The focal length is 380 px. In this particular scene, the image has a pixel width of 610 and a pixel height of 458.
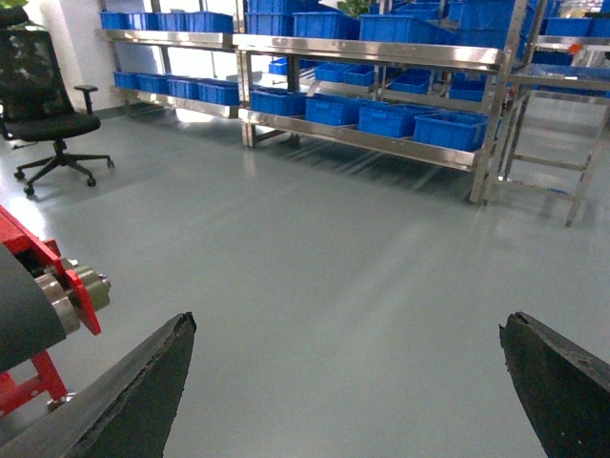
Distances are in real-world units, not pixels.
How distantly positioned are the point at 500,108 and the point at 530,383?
241.5cm

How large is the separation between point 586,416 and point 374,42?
8.358ft

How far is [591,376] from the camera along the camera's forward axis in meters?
0.076

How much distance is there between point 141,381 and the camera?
0.241ft

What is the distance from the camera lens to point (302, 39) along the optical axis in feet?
8.581

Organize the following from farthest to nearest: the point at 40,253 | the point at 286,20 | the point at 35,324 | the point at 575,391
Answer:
the point at 286,20
the point at 40,253
the point at 35,324
the point at 575,391

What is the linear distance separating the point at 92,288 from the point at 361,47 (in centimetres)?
231.0

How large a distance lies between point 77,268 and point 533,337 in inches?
22.46

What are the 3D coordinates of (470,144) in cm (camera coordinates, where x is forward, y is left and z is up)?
(226.2, -94.1, 54.6)

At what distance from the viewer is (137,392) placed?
7.2cm

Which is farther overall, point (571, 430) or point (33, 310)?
point (33, 310)

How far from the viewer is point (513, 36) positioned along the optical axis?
1969mm

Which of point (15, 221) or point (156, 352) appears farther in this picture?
point (15, 221)

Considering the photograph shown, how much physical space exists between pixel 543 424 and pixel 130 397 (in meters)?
0.088

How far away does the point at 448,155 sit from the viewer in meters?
2.298

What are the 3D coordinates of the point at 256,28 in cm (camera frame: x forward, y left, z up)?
(285.1, 40.7, 155.8)

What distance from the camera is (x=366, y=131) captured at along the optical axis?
2593mm

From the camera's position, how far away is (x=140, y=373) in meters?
0.075

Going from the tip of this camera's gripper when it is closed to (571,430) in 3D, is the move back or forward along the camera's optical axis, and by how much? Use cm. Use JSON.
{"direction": "back", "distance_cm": 2.3}

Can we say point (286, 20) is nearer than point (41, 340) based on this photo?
No

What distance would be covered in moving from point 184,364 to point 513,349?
3.24 inches

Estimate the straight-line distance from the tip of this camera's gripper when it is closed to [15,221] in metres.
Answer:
0.691

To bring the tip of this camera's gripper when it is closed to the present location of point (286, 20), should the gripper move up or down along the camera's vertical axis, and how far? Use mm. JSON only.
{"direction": "up", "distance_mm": 1559}

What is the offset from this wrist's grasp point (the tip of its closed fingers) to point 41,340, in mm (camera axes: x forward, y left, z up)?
(359, 334, -102)

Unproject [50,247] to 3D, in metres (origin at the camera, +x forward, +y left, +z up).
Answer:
(0.582, 0.399, -0.017)

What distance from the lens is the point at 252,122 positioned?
311.6cm

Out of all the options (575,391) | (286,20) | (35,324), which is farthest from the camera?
(286,20)
